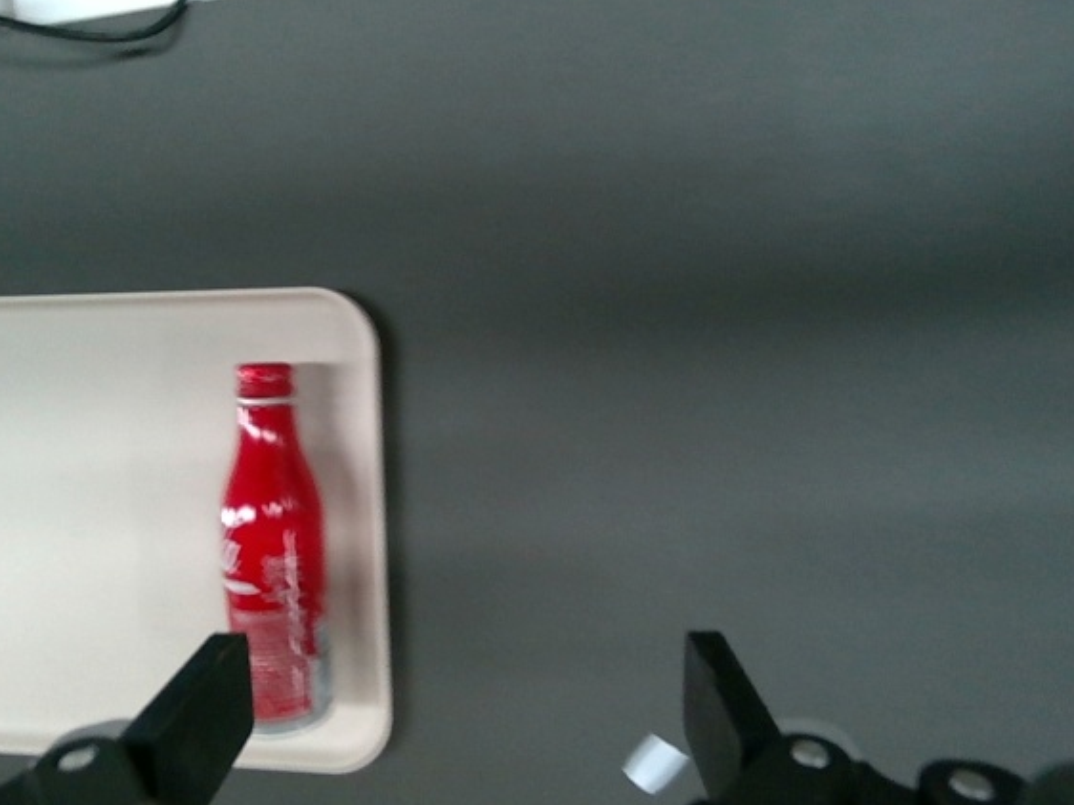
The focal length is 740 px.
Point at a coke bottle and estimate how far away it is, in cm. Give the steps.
Position in the image: (272, 545)
Opposite edges: (273, 366), (273, 725)
Size in pixels = 725 - 366 = 359 px
Physical size ≈ 18.9 cm
Distance = focal length × physical size / size in pixels = 740 × 18.9 / 359 = 39.0 cm
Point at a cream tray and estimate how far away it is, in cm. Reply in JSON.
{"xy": [60, 509], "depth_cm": 43.2}
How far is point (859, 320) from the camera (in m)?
0.37
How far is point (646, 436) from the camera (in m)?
0.39
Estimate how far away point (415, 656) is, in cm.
41.0
